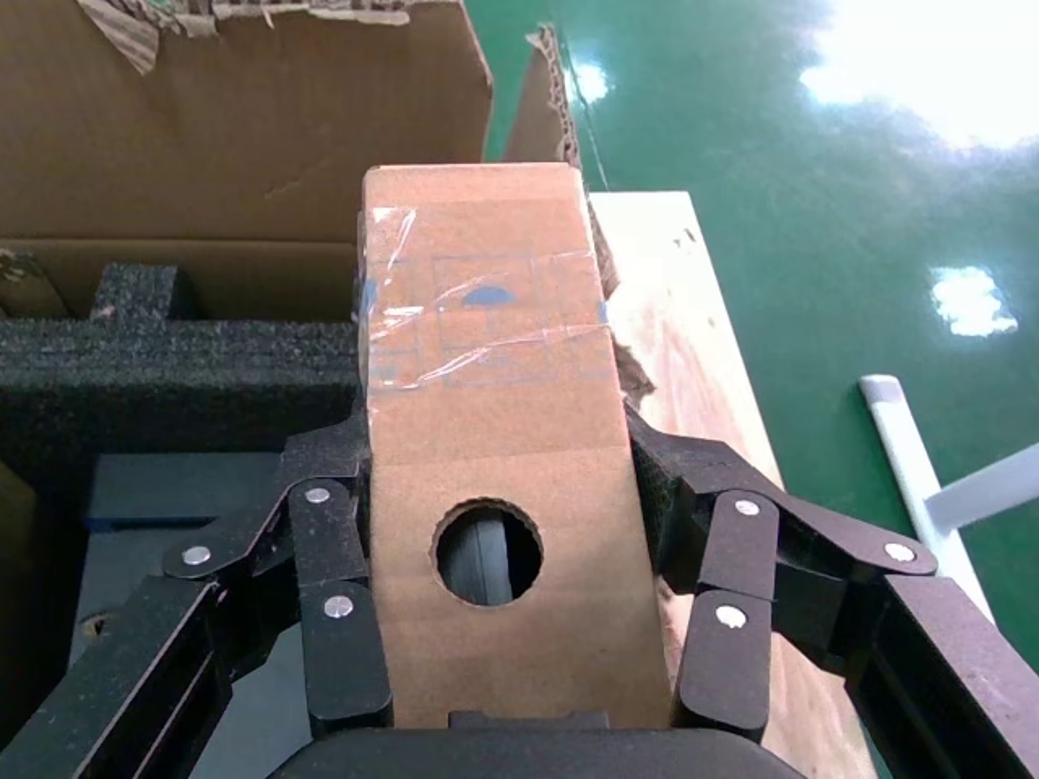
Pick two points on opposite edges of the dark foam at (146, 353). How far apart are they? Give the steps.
Real size: about 10.7 cm
Edge pixels: (126, 264), (169, 451)
Size in pixels = sqrt((169 - 126)^2 + (451 - 264)^2) = 192 px
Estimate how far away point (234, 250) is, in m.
0.403
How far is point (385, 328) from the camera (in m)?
0.141
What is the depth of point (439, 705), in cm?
11.7
